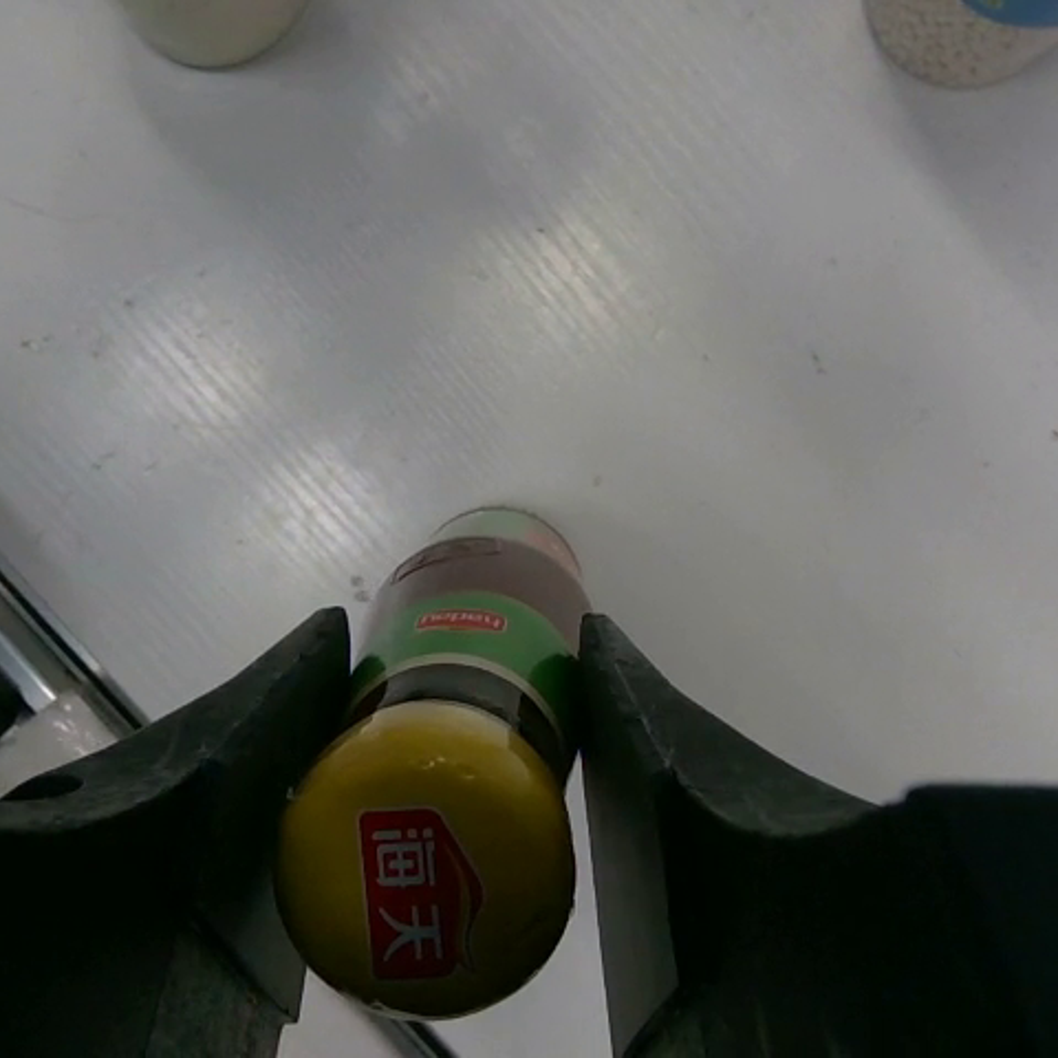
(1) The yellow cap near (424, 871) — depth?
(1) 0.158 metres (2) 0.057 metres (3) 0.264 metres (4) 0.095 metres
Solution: 4
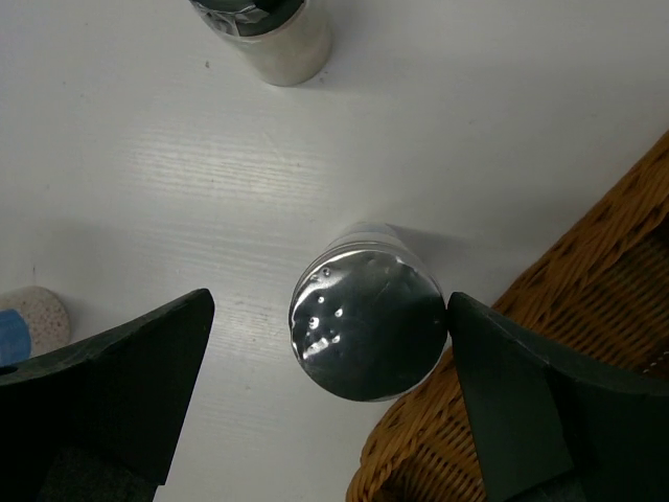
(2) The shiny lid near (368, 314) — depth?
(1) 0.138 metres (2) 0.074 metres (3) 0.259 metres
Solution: 1
